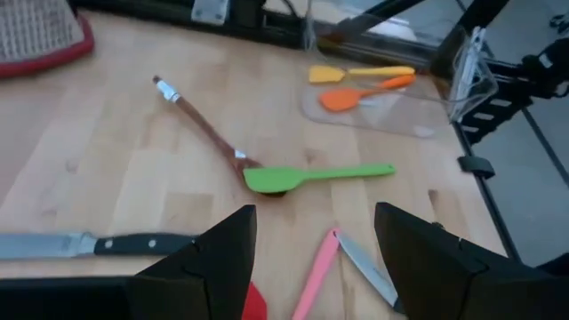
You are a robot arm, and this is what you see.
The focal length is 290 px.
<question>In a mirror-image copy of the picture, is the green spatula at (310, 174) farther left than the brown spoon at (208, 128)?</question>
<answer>yes</answer>
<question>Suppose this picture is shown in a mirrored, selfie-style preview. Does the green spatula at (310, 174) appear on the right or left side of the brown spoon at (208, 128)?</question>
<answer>left</answer>
